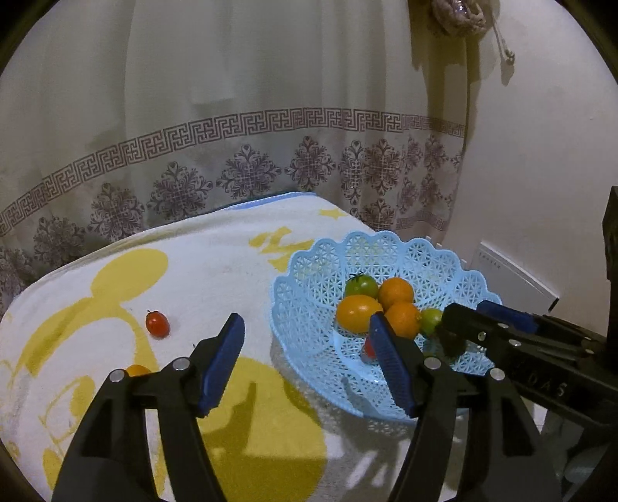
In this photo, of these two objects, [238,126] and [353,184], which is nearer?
[238,126]

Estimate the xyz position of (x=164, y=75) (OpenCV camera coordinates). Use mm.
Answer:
(-258, -326, 280)

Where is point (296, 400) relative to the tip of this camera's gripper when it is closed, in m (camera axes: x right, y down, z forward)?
(-0.008, 0.085, 0.038)

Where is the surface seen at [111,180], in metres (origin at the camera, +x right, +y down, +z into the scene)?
(-0.383, -0.146, 0.331)

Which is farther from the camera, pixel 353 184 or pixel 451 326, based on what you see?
pixel 353 184

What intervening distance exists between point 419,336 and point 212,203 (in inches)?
18.55

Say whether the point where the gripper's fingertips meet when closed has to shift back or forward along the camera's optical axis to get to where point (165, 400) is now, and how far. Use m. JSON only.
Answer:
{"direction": "back", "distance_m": 0.078}

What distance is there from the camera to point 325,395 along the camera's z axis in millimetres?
116

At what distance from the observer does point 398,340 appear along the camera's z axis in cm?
9.0

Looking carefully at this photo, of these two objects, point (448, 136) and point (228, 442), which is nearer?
point (228, 442)

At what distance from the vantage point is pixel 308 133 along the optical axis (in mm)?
502

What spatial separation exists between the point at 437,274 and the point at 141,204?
527mm

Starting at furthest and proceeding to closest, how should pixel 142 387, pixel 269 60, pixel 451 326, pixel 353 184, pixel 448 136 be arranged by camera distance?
pixel 448 136
pixel 353 184
pixel 269 60
pixel 451 326
pixel 142 387

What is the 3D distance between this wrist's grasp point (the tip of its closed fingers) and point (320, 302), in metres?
0.106

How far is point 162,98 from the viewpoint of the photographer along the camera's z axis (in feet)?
1.000

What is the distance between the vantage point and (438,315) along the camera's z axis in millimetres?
200

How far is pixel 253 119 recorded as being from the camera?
0.423 metres

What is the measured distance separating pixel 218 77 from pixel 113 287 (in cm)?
41.2

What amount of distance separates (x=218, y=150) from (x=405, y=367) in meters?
0.487

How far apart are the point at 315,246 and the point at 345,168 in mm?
324

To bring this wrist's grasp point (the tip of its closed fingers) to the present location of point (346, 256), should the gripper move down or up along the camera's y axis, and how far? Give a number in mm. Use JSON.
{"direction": "up", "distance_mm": 32}

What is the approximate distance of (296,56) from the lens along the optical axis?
37.9 cm

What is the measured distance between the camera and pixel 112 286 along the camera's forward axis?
26.6 centimetres

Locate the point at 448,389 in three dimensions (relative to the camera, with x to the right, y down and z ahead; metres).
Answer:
(0.046, 0.044, 0.058)

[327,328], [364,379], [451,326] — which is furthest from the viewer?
[327,328]

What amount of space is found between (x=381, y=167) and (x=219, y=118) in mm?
396

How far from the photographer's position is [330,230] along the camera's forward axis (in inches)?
13.99
